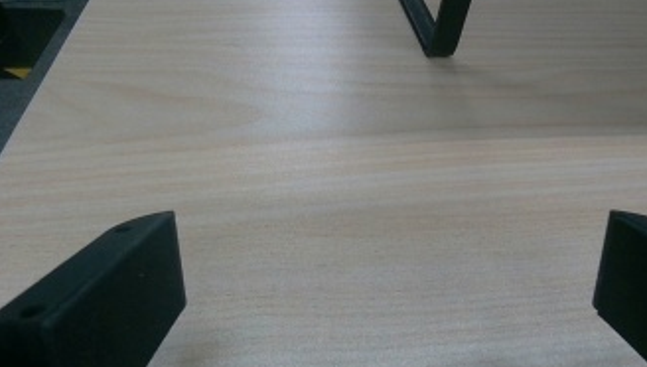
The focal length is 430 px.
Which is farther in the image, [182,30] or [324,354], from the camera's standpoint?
[182,30]

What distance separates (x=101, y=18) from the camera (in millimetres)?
254

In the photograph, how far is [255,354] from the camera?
132 millimetres

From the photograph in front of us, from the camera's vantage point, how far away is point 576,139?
0.208 metres

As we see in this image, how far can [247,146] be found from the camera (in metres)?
0.192

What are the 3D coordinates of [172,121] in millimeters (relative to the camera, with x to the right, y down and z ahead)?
(-68, -28, 200)

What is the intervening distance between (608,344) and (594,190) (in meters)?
0.075

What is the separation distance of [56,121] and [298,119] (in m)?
0.107

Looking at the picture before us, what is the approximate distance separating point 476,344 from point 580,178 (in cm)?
10.3

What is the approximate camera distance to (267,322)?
0.139 meters

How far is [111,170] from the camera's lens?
179 millimetres

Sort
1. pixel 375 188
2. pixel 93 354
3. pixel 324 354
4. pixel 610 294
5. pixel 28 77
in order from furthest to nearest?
pixel 28 77 → pixel 375 188 → pixel 324 354 → pixel 610 294 → pixel 93 354

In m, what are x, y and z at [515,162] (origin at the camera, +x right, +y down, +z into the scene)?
(0.090, -0.010, 0.194)

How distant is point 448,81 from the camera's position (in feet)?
0.768

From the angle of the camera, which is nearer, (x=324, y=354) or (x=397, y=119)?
(x=324, y=354)

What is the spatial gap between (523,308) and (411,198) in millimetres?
60

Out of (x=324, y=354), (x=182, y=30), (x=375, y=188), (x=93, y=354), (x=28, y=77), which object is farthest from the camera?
(x=28, y=77)

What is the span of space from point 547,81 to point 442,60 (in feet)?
0.201

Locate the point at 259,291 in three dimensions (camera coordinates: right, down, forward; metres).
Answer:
(-0.021, 0.037, 0.147)

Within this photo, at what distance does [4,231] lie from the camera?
157 millimetres

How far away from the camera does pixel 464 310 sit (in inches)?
5.68

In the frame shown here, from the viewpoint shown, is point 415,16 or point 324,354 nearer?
point 324,354

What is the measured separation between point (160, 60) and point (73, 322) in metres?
0.198
